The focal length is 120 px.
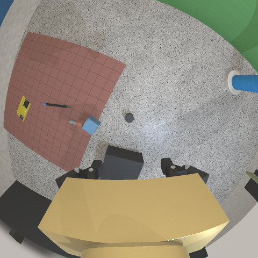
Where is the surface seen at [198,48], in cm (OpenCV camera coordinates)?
(22.0, -25.5, 29.4)

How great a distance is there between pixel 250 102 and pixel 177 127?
1.255 feet

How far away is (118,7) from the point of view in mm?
254

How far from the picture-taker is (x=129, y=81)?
0.331 m

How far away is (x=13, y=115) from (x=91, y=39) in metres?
0.419

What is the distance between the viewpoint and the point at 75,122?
354 mm

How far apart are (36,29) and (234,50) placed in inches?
28.96

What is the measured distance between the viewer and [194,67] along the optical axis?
31.4 cm

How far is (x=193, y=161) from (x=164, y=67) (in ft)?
1.126

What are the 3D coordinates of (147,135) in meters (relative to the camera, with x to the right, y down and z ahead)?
(0.057, 0.021, 0.380)

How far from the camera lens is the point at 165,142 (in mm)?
388

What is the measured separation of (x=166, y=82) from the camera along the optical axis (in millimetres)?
331

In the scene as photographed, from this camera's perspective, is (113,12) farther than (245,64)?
No

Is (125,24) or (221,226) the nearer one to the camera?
(221,226)

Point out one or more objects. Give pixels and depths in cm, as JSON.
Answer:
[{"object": "battery", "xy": [76, 123], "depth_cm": 35.4}, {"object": "cube", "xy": [91, 125], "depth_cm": 32.9}, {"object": "box", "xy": [121, 164], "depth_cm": 34.1}, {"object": "card", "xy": [23, 108], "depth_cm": 34.4}, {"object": "pen", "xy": [56, 105], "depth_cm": 33.9}, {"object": "cap", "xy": [129, 118], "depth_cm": 33.7}]

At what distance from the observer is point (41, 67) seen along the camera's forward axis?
305mm

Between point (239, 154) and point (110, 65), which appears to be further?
point (239, 154)

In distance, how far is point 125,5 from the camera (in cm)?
25.2
